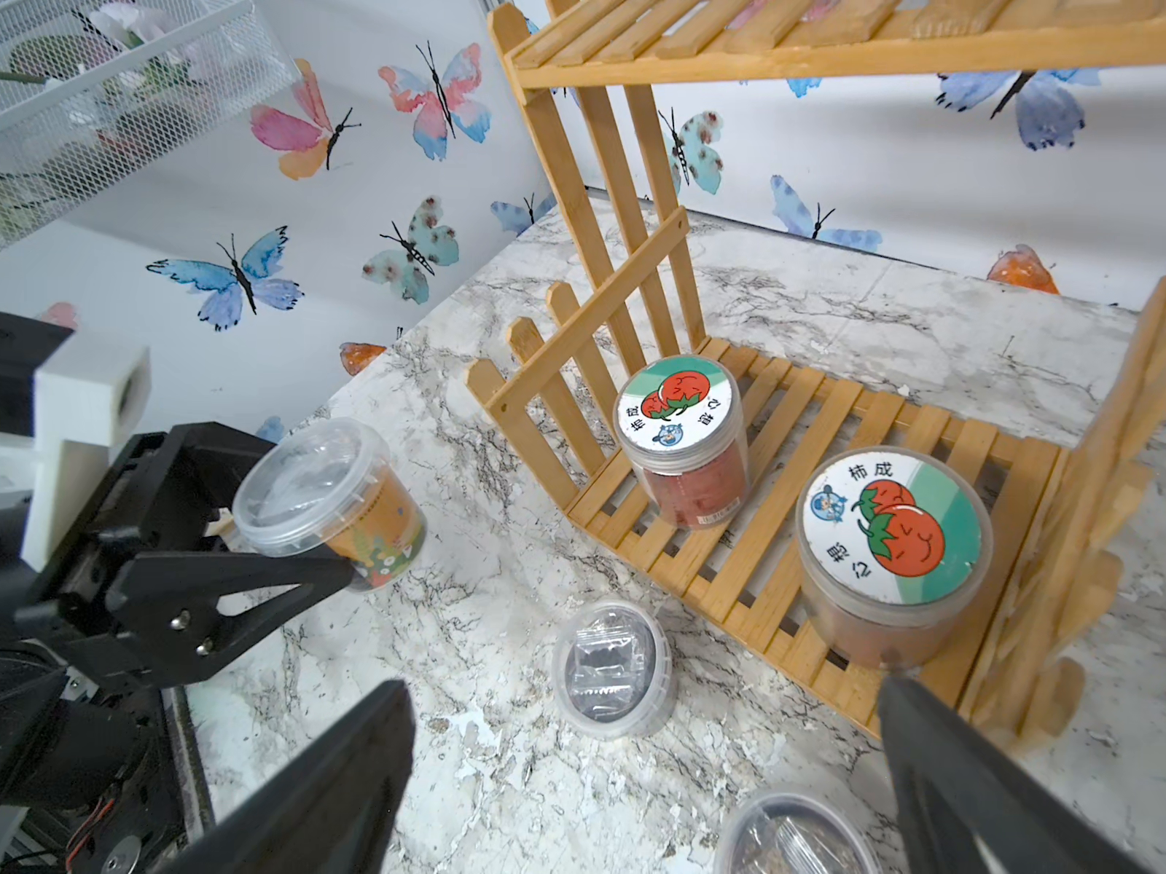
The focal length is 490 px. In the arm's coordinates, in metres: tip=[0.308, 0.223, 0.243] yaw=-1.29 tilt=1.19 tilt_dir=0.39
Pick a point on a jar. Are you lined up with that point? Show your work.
Jar: pixel (895, 538)
Going straight down, the gripper lands at: (739, 815)
Offset right in the picture ~ 0.090 m
Offset up in the picture ~ 0.092 m
Picture right, in the arm's axes = (cos(yaw), sin(yaw)) = (cos(-1.29), sin(-1.29)) = (0.277, -0.961)
Picture up, in the arm's axes = (-sin(yaw), cos(yaw)) = (0.961, 0.277)
Move = offset right * picture right + offset up * picture up = 0.090 * (0.277, -0.961) + 0.092 * (0.961, 0.277) = (0.113, -0.061) m
Target = tip + move = (0.308, 0.223) + (0.113, -0.061) = (0.421, 0.162) m
Distance to move = sqrt(0.113**2 + (-0.061)**2) = 0.128 m
Lined up (within 0.02 m)? 0.128 >= 0.02, so no
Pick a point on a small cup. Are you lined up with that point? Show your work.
Small cup: pixel (321, 493)
Going straight down, the gripper lands at: (739, 815)
Offset right in the picture ~ -0.163 m
Offset up in the picture ~ 0.103 m
Picture right, in the arm's axes = (cos(yaw), sin(yaw)) = (cos(-1.29), sin(-1.29)) = (0.277, -0.961)
Picture up, in the arm's axes = (-sin(yaw), cos(yaw)) = (0.961, 0.277)
Move = offset right * picture right + offset up * picture up = -0.163 * (0.277, -0.961) + 0.103 * (0.961, 0.277) = (0.054, 0.185) m
Target = tip + move = (0.308, 0.223) + (0.054, 0.185) = (0.362, 0.408) m
Distance to move = sqrt(0.054**2 + 0.185**2) = 0.193 m
Lined up (within 0.02 m)? 0.193 >= 0.02, so no
